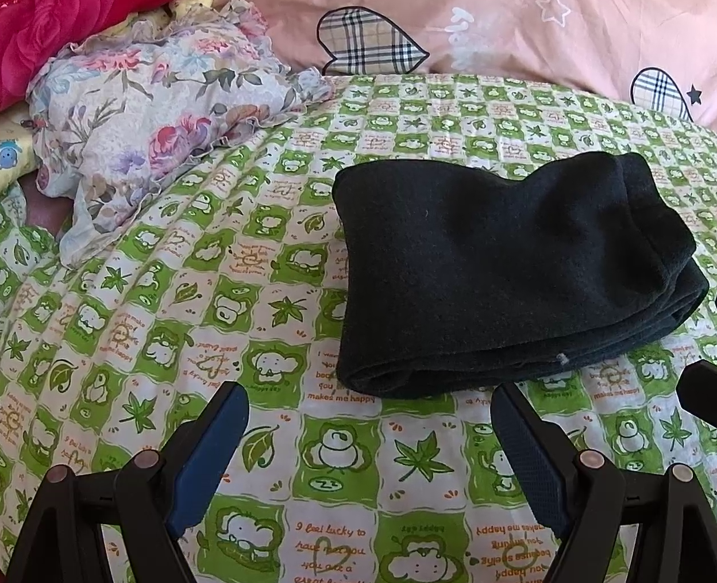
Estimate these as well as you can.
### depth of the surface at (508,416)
approx. 9.9 cm

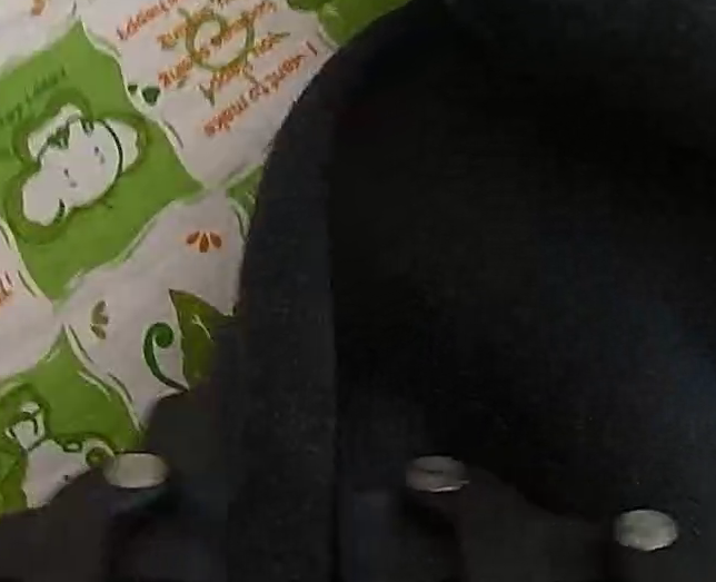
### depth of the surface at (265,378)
approx. 9.6 cm

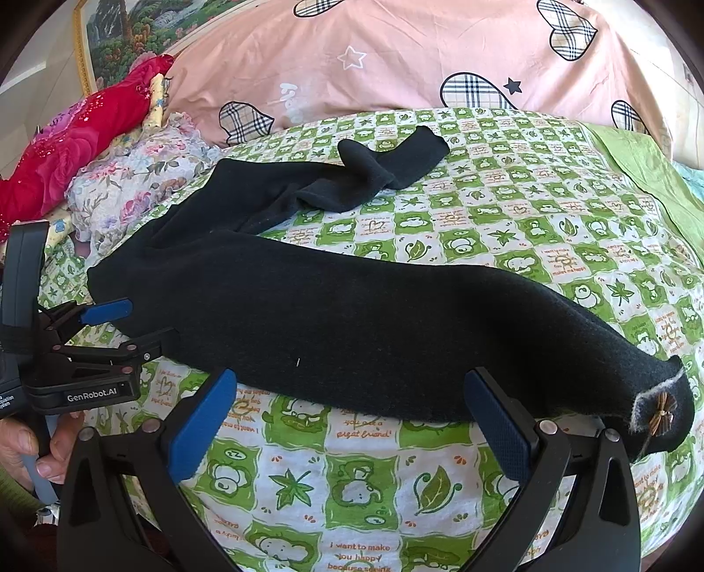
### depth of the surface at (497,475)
approx. 9.3 cm

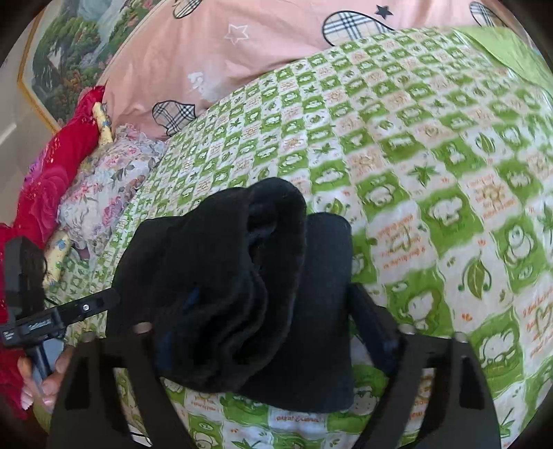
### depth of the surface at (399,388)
approx. 4.1 cm

